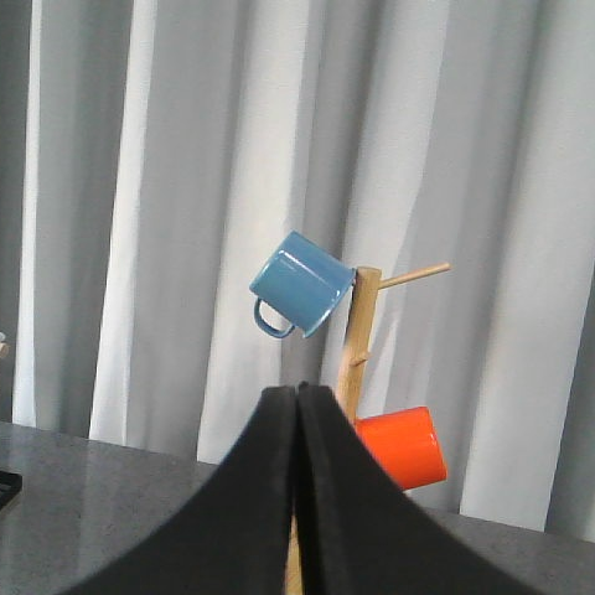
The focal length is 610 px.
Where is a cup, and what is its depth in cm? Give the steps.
Pixel: (303, 282)
Opposite edges: (263, 266), (328, 314)
Size in the image = √((328 - 263)² + (314 - 266)²) = 81 px
True size ≈ 6.8 cm
Distance from the camera = focal length × true size / size in the image = 610 × 6.8 / 81 = 51.2 cm
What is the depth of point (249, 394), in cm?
71.5
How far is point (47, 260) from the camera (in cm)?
72.1
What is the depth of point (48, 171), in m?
0.697
